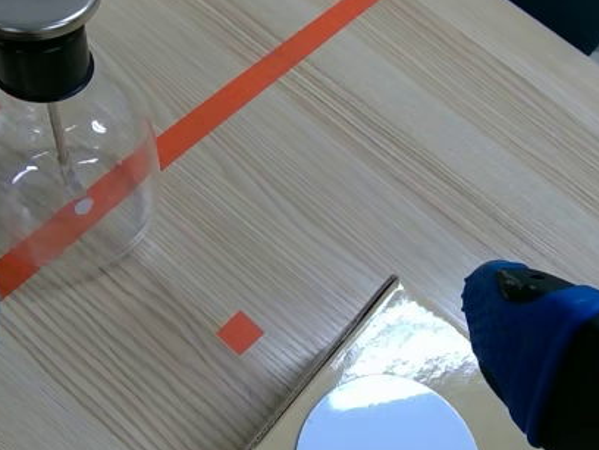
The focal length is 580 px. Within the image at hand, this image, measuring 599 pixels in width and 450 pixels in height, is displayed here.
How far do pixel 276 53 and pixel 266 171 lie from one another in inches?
4.06

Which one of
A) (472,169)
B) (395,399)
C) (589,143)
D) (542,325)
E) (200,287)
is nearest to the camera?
(542,325)

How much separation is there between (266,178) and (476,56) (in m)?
0.214

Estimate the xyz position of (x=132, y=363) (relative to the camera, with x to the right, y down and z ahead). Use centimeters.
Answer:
(-8.9, 7.4, 29.9)

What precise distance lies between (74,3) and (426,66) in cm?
30.3

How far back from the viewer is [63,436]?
0.275 metres

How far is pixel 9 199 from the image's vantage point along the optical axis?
0.255 m

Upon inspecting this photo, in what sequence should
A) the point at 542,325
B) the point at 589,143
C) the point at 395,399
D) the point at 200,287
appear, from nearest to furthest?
the point at 542,325 → the point at 395,399 → the point at 200,287 → the point at 589,143

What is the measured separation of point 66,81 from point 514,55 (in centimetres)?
37.3

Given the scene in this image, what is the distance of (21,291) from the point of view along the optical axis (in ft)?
1.000

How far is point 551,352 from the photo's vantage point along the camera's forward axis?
0.283ft

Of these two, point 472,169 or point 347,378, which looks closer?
point 347,378

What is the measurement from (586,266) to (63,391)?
1.103 ft

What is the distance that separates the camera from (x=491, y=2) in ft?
1.651

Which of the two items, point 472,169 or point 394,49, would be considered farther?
point 394,49

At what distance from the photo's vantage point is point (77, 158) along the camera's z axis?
250 millimetres

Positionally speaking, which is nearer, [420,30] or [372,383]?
[372,383]

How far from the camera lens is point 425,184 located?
1.292 feet

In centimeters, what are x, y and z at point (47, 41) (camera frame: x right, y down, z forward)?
(-9.1, -6.6, 20.7)

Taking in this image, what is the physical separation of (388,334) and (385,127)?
22.1 cm

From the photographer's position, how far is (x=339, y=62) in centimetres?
43.2

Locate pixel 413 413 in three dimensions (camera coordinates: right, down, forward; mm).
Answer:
(42, 69, 208)

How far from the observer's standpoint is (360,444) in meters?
0.199
